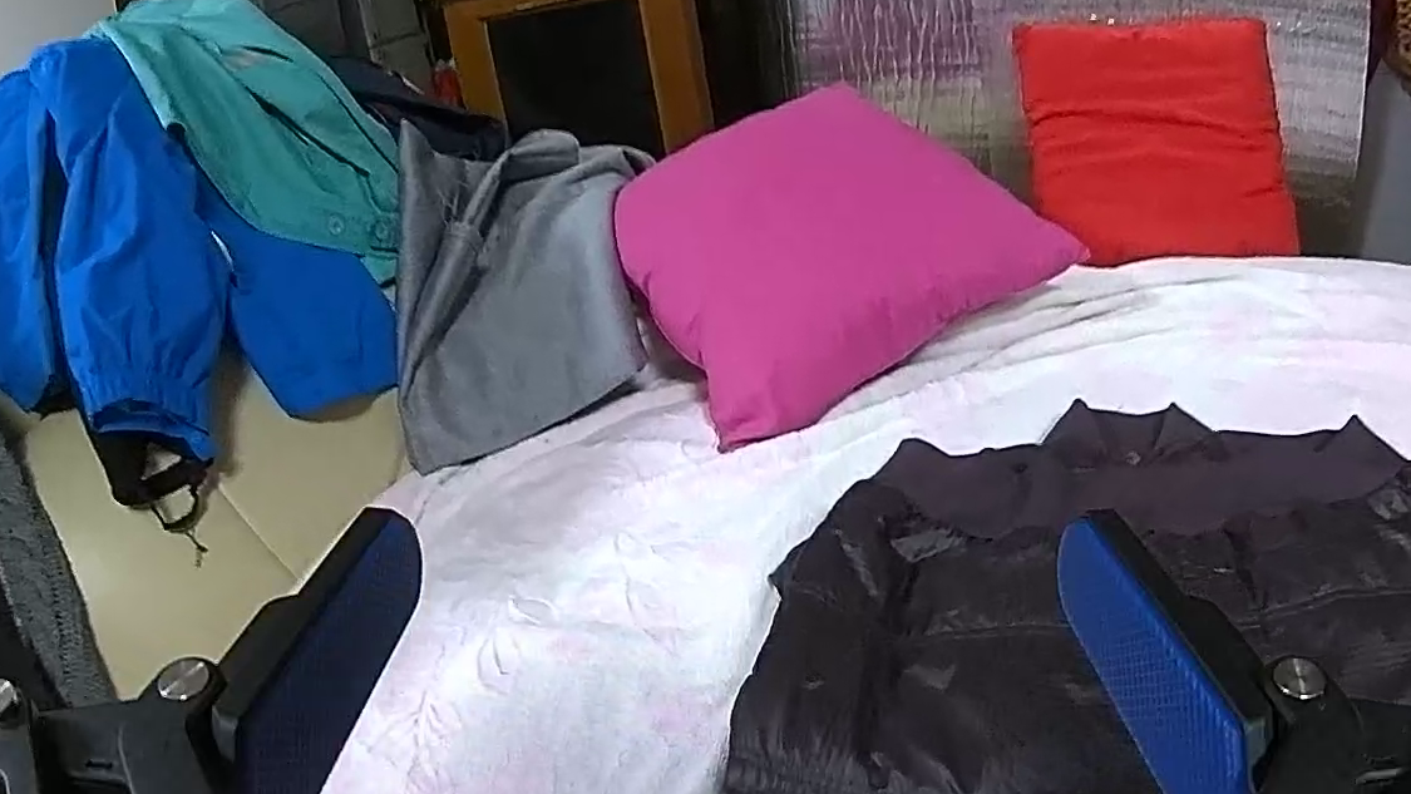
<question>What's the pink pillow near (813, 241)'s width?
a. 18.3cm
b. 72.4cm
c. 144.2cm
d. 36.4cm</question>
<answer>d</answer>
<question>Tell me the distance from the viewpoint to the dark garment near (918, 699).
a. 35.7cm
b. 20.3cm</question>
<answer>a</answer>
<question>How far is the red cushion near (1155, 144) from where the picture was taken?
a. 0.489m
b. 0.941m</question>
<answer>b</answer>
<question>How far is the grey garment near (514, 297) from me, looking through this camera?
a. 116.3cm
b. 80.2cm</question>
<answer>b</answer>
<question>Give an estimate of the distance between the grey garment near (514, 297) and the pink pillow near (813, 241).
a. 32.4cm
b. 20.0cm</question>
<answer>a</answer>
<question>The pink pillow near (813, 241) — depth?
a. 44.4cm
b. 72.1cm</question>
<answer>b</answer>
